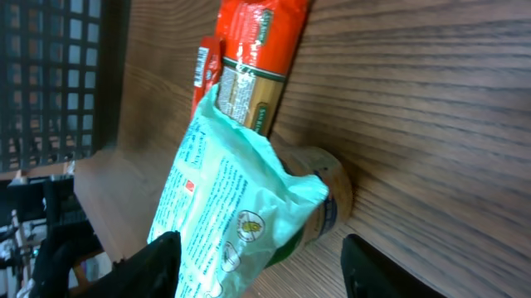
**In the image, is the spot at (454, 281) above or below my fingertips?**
Below.

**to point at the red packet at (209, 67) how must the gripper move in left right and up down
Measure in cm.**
4.5 cm to the left, 3.9 cm up.

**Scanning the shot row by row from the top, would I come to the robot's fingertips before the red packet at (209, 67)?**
No.

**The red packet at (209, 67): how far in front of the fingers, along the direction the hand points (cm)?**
About 15.5 cm.

